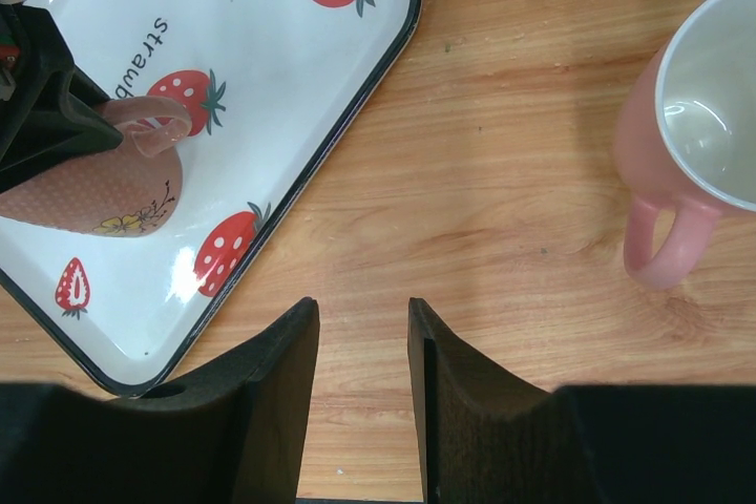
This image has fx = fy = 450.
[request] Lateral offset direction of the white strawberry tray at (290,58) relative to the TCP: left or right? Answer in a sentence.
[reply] I'm going with left.
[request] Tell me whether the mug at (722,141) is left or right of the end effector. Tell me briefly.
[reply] Easy: right.
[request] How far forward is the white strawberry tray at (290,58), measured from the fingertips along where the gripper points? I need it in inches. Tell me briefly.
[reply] 8.1 inches more.
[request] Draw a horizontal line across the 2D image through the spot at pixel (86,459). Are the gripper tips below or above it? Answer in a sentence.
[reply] The gripper tips appear above the spot at pixel (86,459) in the 2D image.
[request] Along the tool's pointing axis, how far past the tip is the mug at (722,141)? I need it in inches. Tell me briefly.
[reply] 4.6 inches along the approach axis.
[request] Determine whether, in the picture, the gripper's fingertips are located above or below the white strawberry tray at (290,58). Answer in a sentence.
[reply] The gripper's fingertips appear below the white strawberry tray at (290,58) in the picture.
